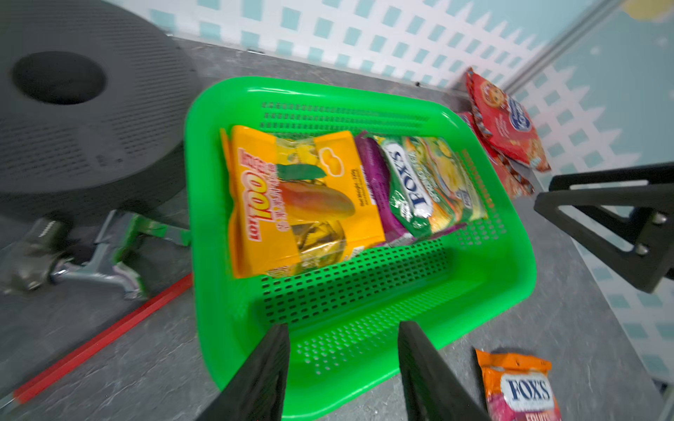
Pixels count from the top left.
Query: Does the end effector have to travel left to line up with the dark perforated disc? (Y/N)
Result: Y
Query: Estimate how much forward motion is left before the fingertips draw even with the dark perforated disc. Use a full sentence.
Result: Along where the gripper points, the separation between its tips and the dark perforated disc is 18.9 cm.
